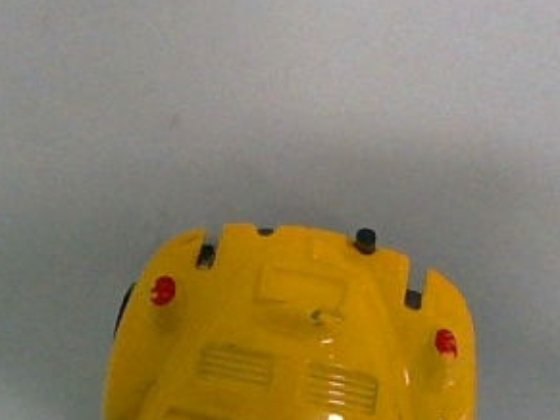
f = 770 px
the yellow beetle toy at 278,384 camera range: 7.7 cm.
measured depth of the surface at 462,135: 10.1 cm.
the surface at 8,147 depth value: 11.3 cm.
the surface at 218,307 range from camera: 8.3 cm.
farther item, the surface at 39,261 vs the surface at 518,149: The surface at 39,261.
